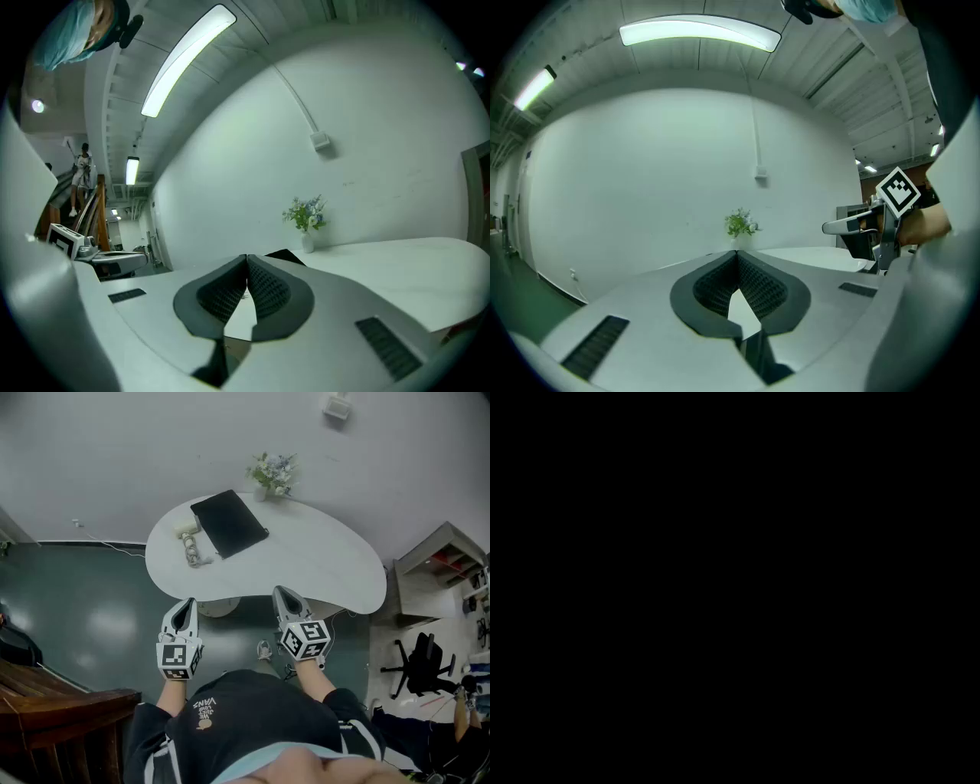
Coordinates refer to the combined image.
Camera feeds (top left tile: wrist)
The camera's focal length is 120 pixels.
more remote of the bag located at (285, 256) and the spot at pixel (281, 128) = spot at pixel (281, 128)
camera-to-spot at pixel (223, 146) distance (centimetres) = 103.8
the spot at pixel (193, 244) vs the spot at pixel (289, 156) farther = spot at pixel (193, 244)
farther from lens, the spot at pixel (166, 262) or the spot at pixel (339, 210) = spot at pixel (166, 262)
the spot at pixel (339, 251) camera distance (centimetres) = 47.0
